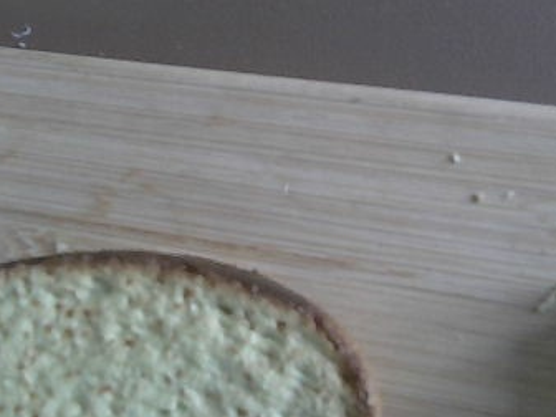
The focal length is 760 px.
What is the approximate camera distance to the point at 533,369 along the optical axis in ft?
0.536

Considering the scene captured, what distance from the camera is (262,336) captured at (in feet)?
0.500

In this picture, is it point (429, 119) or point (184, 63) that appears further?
point (184, 63)

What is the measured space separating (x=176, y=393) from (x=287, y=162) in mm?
54

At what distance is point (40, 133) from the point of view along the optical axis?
0.177m

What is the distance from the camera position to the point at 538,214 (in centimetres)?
16.3

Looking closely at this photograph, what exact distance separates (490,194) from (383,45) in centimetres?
4.5

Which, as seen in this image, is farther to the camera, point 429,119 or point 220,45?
point 220,45

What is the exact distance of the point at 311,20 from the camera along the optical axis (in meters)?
0.186

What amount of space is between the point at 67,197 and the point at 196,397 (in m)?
0.056

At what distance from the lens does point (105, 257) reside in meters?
0.158

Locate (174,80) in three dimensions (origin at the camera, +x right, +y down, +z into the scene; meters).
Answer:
(-0.024, -0.029, 0.173)

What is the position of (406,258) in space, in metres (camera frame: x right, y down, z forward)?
(0.028, 0.011, 0.166)

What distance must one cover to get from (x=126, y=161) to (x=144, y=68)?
0.022 meters

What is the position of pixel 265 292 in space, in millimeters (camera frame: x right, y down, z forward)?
(-3, 17, 153)

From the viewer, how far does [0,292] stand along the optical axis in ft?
0.524

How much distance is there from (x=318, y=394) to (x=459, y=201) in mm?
51

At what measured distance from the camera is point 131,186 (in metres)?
0.174

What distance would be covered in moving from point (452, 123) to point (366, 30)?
3.5 cm

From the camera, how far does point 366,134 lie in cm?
16.7

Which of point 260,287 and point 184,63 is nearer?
point 260,287
